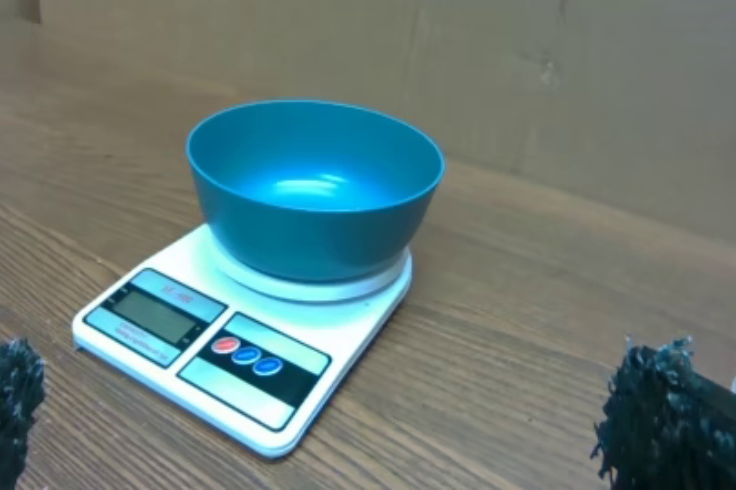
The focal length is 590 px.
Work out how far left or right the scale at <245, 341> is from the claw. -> My estimate is 2.0 inches to the left.
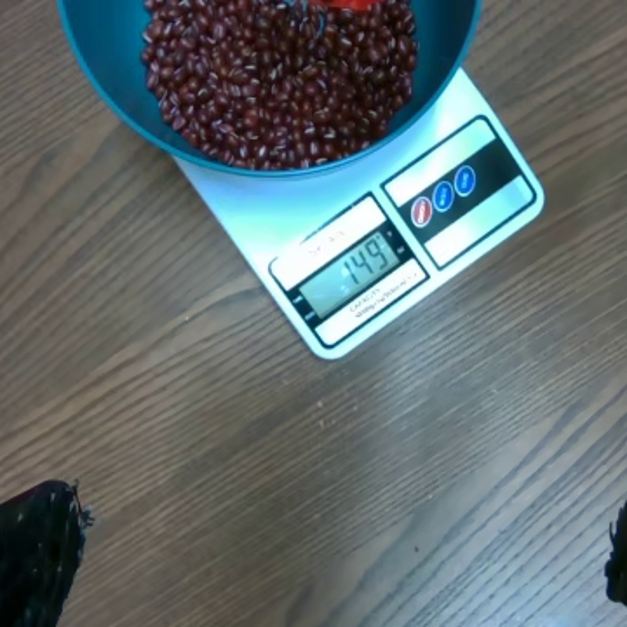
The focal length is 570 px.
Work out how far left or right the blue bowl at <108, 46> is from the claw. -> My estimate is 4.2 inches to the left.
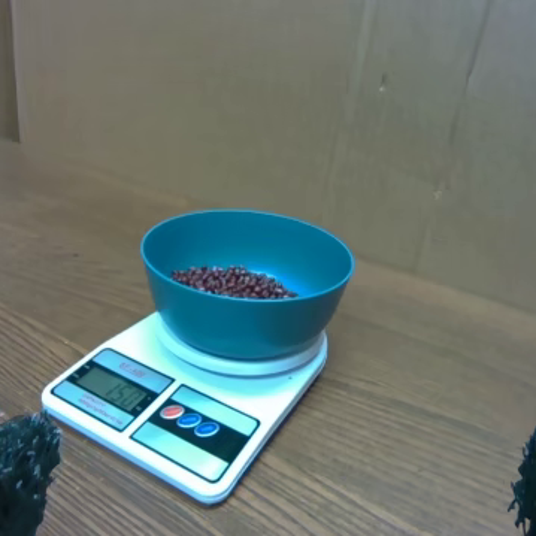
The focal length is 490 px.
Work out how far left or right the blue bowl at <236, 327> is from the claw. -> My estimate is 1.6 inches to the left.
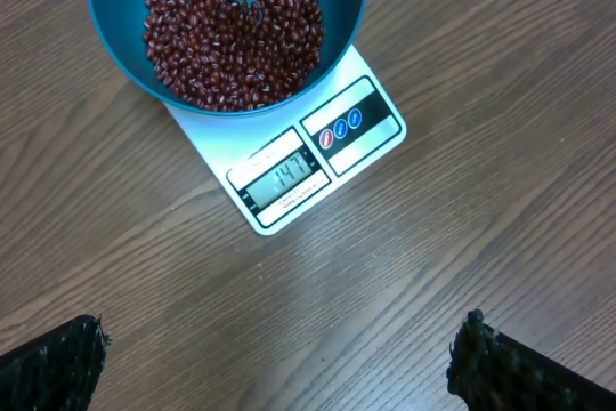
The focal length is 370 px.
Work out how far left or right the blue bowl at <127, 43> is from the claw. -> My estimate is 4.1 inches to the left.
